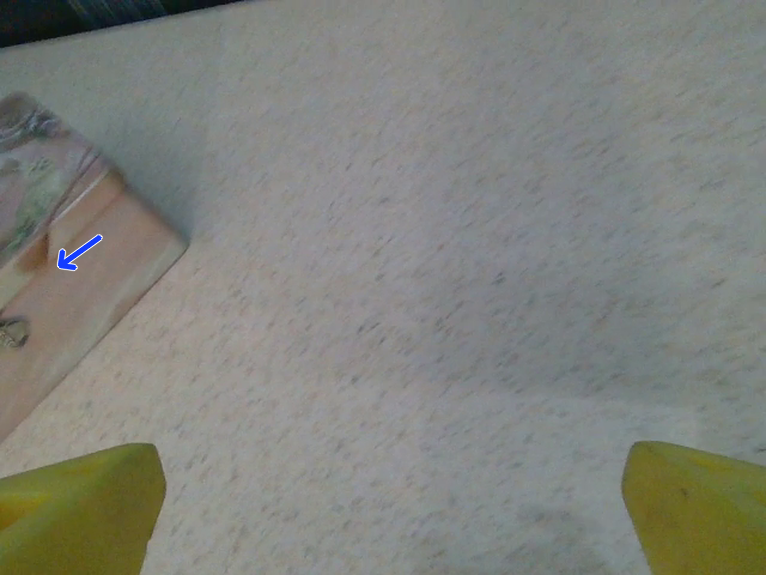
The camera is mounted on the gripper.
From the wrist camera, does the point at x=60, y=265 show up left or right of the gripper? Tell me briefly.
Horizontally, the point at x=60, y=265 is offset from the gripper to the left.

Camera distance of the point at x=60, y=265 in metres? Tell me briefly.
The distance between the lens and the point at x=60, y=265 is 0.288 m.

